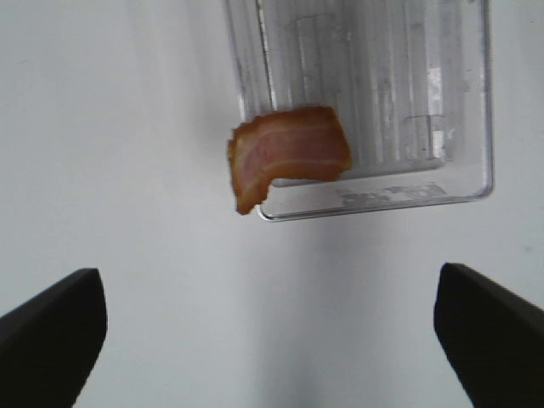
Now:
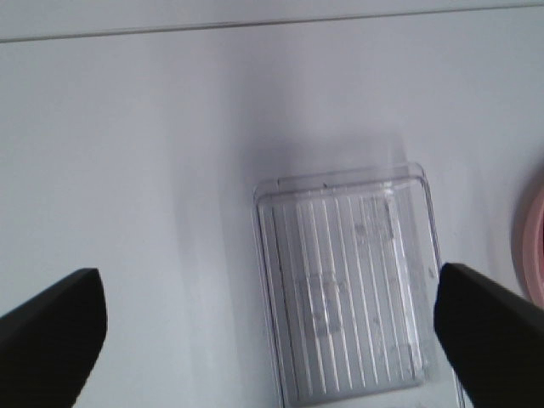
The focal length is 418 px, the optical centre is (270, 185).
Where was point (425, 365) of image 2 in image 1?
[447, 143]
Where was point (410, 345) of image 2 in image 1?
[430, 116]
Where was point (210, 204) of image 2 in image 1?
out of view
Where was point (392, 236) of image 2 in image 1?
out of view
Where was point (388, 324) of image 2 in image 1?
[404, 88]
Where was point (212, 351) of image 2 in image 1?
[172, 116]
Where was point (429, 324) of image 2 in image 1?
[461, 89]
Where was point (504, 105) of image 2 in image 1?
out of view
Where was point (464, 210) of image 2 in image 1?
out of view
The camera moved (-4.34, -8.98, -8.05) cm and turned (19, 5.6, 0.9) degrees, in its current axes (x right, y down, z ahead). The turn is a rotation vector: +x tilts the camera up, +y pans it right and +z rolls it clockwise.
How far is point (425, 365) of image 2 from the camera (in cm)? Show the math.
Match in image 1: (447, 143)
Lens distortion: small
With the camera's turn undone = (447, 143) rotated by (-19, -5.6, -0.9) degrees = (404, 280)
Disparity in y = 280 - 365 = -85 px
Pixels from centre = 280 - 185 = 95 px
Depth = (focal length · move down - pixels from centre · move ahead) / disparity = (418 · (-8.98) - 95 · (-8.05)) / (-85) = (-3753.64 - (-764.75)) / (-85) = -2988.89 / (-85) = 35.2 cm
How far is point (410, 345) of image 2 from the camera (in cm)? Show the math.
Match in image 1: (430, 116)
Lens distortion: small
With the camera's turn undone = (430, 116) rotated by (-19, -5.6, -0.9) degrees = (384, 254)
Disparity in y = 254 - 345 = -91 px
Pixels from centre = 254 - 185 = 69 px
Depth = (focal length · move down - pixels from centre · move ahead) / disparity = (418 · (-8.98) - 69 · (-8.05)) / (-91) = (-3753.64 - (-555.45)) / (-91) = -3198.19 / (-91) = 35.1 cm
